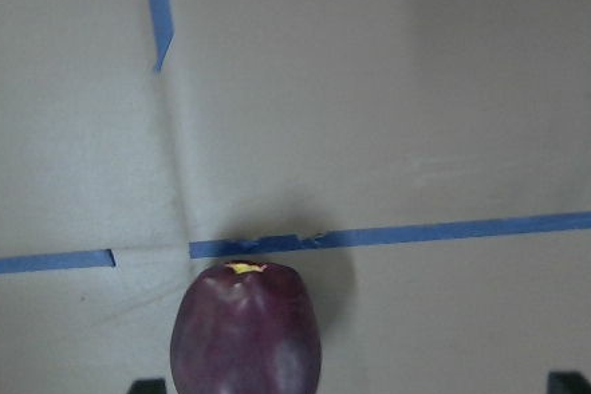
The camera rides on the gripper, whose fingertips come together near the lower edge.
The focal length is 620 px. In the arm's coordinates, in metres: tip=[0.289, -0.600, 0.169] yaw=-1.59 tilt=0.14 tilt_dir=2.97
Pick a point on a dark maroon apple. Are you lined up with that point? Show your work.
Dark maroon apple: pixel (245, 351)
Spot straight below the gripper: (336, 194)
Offset right in the picture ≈ -0.044 m
Offset up in the picture ≈ -0.058 m
Picture right, in the arm's axes = (cos(yaw), sin(yaw)) = (cos(-1.59), sin(-1.59)) = (-0.019, -1.000)
Picture up, in the arm's axes = (-sin(yaw), cos(yaw)) = (1.000, -0.019)
Move = offset right × picture right + offset up × picture up = -0.044 × (-0.019, -1.000) + (-0.058) × (1.000, -0.019) = (-0.057, 0.045) m
Target = tip + move = (0.289, -0.600) + (-0.057, 0.045) = (0.232, -0.555) m
Length of the move = √((-0.057)² + 0.045²) = 0.073 m
Lined up (within 0.02 m)? 0.073 ≥ 0.02, so no
